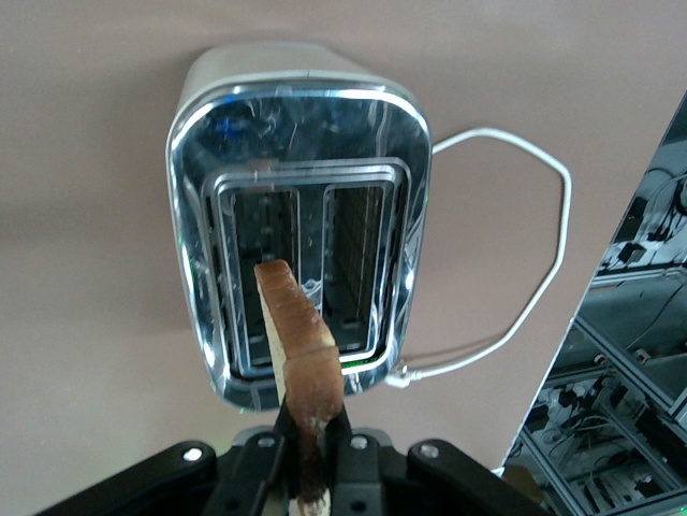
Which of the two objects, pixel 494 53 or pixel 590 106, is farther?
pixel 590 106

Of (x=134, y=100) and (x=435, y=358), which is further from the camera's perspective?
(x=435, y=358)

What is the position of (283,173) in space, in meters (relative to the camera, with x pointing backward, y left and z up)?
(-0.227, 0.034, 0.047)

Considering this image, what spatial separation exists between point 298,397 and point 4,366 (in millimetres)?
481

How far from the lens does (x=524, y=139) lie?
46.9 cm

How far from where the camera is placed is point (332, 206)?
0.265 meters

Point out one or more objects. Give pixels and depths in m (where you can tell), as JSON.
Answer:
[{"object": "bread", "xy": [302, 344], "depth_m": 0.129}, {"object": "white cord", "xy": [560, 251]}]

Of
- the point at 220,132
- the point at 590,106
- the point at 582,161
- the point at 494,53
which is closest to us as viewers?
the point at 220,132

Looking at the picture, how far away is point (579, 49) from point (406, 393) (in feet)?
1.686

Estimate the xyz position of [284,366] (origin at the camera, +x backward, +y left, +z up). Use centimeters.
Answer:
(-12.7, 1.9, -3.3)

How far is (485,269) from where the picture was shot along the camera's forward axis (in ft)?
1.841

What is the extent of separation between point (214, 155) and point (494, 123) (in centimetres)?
34.1

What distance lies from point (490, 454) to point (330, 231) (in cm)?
78.2

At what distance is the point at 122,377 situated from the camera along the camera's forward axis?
49.6 centimetres

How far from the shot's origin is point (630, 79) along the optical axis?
1.529 ft

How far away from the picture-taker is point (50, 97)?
32.9 cm

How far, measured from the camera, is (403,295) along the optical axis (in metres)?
0.303

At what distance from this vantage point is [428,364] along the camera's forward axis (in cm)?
63.8
